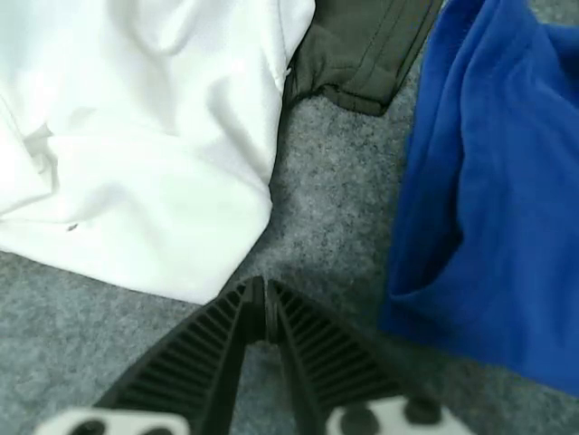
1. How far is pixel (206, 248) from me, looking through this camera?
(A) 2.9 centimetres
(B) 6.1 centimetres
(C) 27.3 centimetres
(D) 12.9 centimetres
(D) 12.9 centimetres
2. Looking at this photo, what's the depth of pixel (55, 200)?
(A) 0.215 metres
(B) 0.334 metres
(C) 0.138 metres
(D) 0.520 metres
(C) 0.138 metres
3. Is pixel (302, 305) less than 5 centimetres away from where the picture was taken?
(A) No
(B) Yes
(A) No
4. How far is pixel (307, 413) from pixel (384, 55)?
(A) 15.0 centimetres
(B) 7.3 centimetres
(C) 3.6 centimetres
(A) 15.0 centimetres
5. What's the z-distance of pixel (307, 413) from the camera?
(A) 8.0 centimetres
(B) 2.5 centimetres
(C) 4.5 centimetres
(A) 8.0 centimetres
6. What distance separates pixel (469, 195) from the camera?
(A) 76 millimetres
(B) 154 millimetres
(B) 154 millimetres
